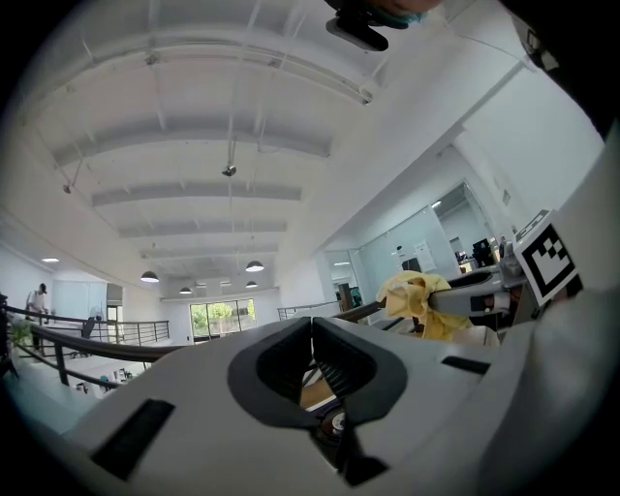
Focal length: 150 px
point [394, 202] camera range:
3.28 m
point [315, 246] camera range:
3.22 m
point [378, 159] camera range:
1.62 m
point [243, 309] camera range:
5.49 m
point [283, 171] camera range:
2.90 m
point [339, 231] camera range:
2.56 m
